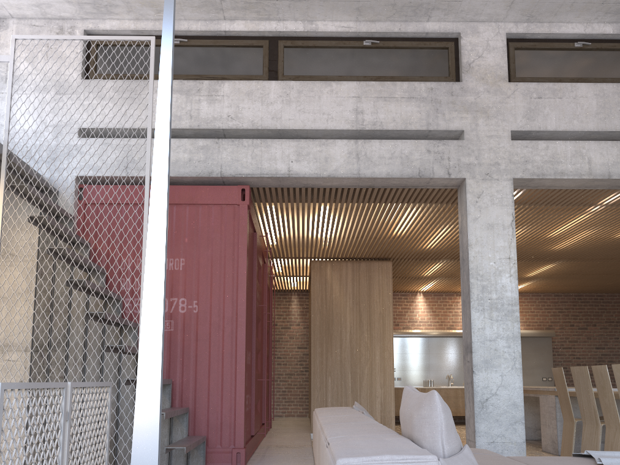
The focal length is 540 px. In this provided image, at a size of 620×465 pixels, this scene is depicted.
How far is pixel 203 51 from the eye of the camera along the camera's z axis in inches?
260

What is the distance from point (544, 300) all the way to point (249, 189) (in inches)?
408

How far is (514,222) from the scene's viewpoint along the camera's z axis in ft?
19.7

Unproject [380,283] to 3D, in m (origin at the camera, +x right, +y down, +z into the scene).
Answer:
(1.29, 0.93, 9.75)

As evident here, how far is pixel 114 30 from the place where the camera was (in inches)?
259

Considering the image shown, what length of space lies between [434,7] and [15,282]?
5.48m

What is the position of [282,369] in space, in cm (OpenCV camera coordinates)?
(-70, 341, 1316)

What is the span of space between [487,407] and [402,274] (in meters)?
6.08

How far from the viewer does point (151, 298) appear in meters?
1.89

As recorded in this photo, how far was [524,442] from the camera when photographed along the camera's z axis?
5347mm

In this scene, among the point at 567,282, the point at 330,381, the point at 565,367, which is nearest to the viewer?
the point at 330,381

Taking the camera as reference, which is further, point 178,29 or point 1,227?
point 178,29

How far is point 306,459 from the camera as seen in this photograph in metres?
5.94

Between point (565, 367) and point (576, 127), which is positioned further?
point (565, 367)

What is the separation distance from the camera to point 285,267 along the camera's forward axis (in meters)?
10.7

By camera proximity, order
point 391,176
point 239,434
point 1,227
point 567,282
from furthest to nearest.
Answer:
point 567,282 > point 391,176 > point 239,434 > point 1,227

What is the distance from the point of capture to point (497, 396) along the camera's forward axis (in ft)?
18.0

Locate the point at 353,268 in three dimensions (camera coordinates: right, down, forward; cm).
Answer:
(79, 66, 982)

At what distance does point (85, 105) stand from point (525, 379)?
11265 mm

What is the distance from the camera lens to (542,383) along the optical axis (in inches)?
501

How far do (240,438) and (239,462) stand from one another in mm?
247

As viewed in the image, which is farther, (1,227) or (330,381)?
(330,381)

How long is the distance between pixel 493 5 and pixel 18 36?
490cm
